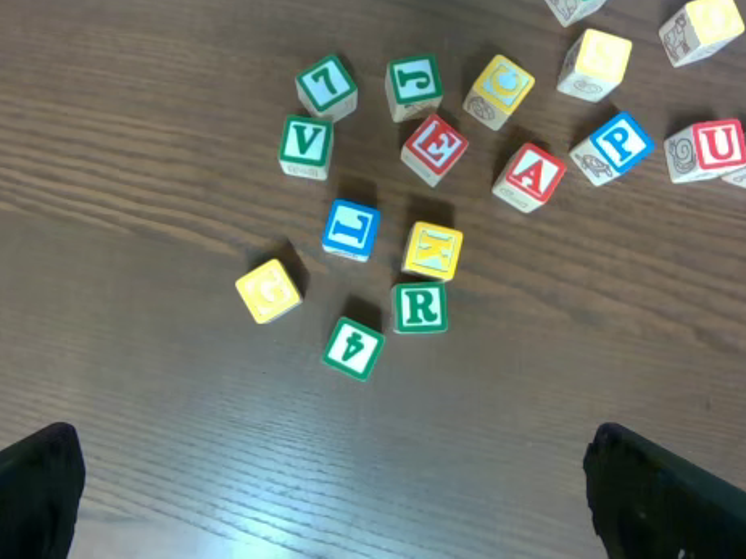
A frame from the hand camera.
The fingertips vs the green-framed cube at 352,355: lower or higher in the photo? lower
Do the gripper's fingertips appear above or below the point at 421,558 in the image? above
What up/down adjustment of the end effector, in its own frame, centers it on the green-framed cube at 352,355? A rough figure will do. down 112 millimeters
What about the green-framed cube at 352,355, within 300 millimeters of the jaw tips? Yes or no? yes
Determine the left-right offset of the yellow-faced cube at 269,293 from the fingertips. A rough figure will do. left 36 millimeters
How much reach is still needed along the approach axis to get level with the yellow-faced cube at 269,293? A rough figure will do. around 209 millimeters
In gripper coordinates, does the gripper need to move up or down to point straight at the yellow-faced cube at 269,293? down
